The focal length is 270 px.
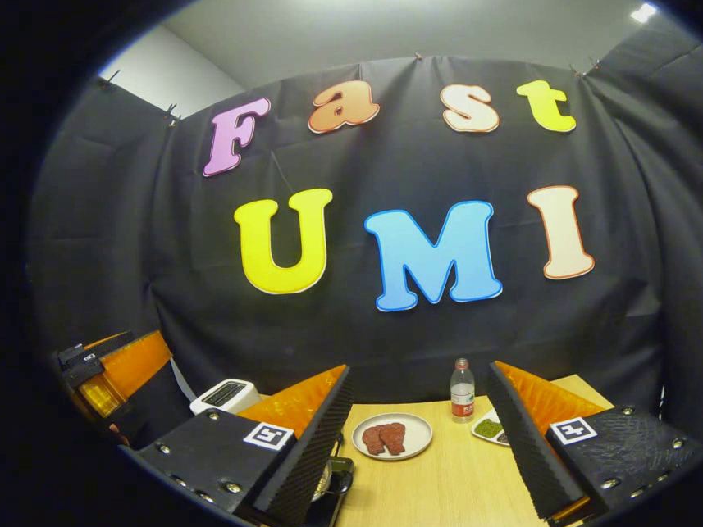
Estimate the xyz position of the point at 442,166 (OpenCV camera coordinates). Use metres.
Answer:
(0.246, -0.315, 0.667)

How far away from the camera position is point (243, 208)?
2.598 feet

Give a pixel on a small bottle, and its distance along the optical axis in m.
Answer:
(462, 391), 0.523 m

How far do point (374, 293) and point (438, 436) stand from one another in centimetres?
47.5

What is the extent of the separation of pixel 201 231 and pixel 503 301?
39.94 inches

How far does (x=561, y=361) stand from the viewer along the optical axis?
0.56 m

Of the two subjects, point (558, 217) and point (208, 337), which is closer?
point (558, 217)

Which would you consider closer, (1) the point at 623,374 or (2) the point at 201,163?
(1) the point at 623,374

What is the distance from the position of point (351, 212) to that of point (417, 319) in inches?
15.12

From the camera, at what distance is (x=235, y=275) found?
801 millimetres

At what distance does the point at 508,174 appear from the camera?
0.61 m

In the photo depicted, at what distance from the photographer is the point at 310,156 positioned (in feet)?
2.52

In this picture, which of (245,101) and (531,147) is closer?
(531,147)

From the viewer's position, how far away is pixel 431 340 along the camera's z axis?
680 mm

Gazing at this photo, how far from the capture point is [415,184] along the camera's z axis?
2.258ft

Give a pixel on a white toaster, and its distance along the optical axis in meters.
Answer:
[225, 396], 0.533 meters

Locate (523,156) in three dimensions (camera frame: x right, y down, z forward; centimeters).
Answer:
(49.1, -36.9, 59.7)

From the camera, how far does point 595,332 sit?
1.706ft

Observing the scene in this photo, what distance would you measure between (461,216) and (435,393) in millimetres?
604
